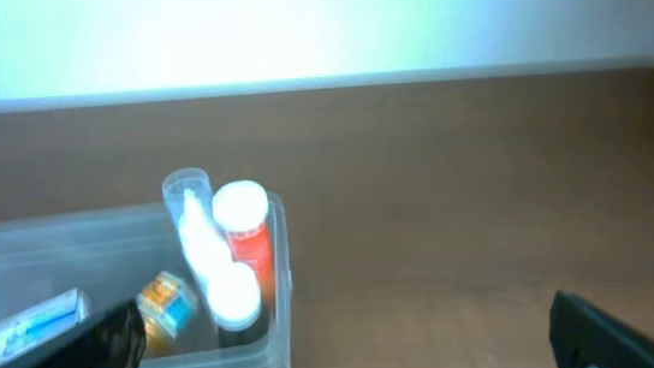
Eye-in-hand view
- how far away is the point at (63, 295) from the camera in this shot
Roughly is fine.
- 13 inches
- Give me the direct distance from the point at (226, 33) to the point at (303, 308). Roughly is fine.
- 18 inches
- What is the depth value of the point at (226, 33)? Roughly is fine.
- 24 inches
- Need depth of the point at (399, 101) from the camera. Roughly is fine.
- 23 inches
